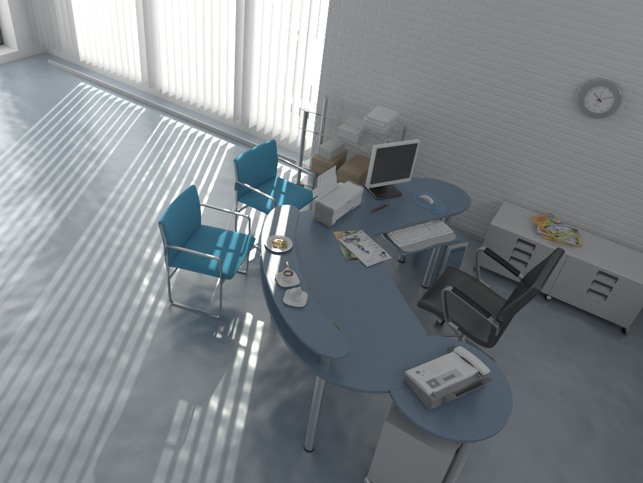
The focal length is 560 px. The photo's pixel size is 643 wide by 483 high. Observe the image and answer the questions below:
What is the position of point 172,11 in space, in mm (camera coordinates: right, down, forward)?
(-1510, -2323, 5637)

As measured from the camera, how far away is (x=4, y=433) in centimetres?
306

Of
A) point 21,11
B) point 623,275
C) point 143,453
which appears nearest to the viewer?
point 143,453

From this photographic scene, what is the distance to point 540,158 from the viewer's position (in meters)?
4.42

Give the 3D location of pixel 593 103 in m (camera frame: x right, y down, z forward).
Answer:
(1.95, -0.99, 4.00)

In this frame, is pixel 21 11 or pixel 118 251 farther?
pixel 21 11

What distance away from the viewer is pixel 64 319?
3747 mm

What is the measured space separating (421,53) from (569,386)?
2.75m

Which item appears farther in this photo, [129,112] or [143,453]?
[129,112]

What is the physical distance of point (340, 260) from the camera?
11.1 feet

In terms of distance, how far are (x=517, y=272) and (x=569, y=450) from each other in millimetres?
1130

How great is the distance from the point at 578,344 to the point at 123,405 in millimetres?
3198

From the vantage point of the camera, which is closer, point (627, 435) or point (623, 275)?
point (627, 435)

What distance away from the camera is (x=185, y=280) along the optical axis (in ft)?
13.7

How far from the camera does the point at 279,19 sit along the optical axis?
205 inches

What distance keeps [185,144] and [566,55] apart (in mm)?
3642

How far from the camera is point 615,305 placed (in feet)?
13.8

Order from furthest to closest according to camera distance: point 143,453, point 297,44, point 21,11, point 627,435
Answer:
1. point 21,11
2. point 297,44
3. point 627,435
4. point 143,453

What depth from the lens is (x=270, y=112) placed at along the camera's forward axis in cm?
574

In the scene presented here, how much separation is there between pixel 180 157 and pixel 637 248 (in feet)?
13.7

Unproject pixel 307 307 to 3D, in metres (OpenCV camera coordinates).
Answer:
(-0.07, 0.34, 2.83)

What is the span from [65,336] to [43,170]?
84.1 inches

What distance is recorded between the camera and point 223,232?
159 inches
